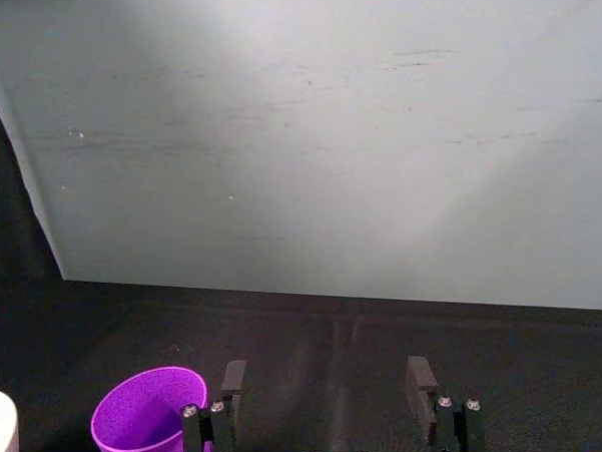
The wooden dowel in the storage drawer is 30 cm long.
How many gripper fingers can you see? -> Two fingers.
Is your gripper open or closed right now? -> My gripper is open, with a wide gap between its two fingers.
Please tell me whether the spot at 74,443 or the cup seen at 151,421 is farther from the camera. -> The spot at 74,443 is deeper.
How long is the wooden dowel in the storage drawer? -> 30 cm
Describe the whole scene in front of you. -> A large, pale grey surface with scuff marks fills the upper part of the view, and a dark cloth-like surface lies below it. A bright purple, round, open-topped container sits at the lower left, with part of something white at the left edge. Two black gripper fingers reach in from the bottom.
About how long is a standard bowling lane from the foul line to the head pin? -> It is 60 feet, or about 18.3 metres, from the foul line to the head pin.
